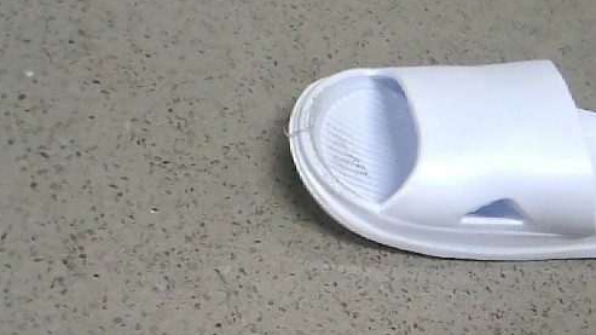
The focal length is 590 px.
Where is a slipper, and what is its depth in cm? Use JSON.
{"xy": [450, 162], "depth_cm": 24.1}
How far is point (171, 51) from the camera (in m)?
0.277
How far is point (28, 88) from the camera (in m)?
0.242
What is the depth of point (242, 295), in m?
0.232
